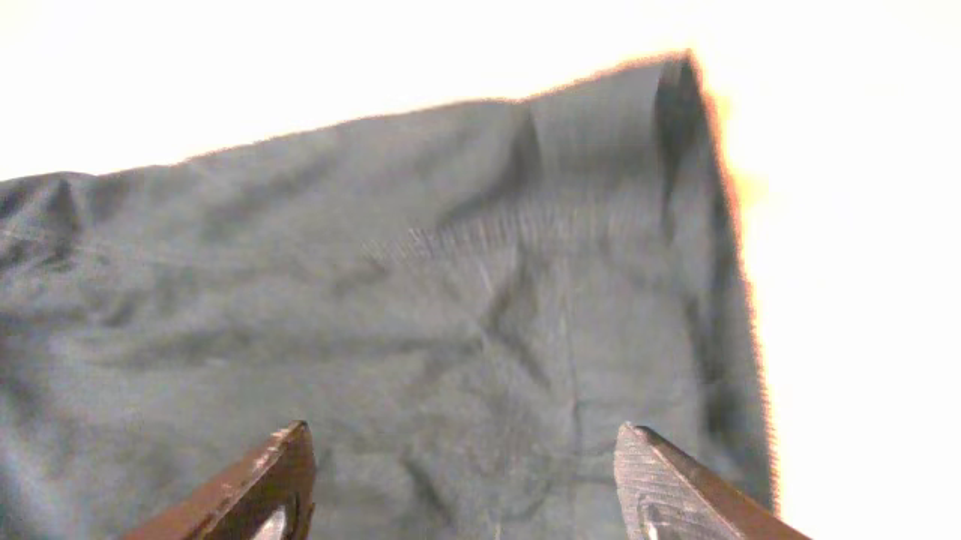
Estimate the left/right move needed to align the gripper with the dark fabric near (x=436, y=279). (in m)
left by 0.019 metres
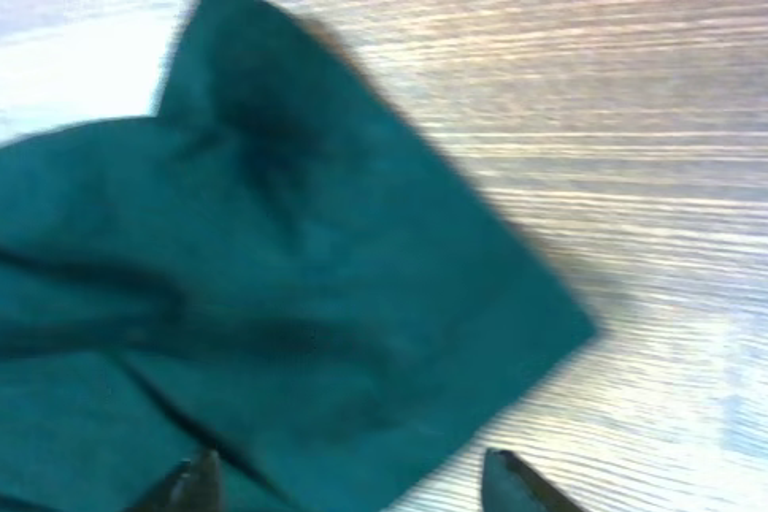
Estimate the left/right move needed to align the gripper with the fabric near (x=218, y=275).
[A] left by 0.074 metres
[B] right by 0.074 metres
A
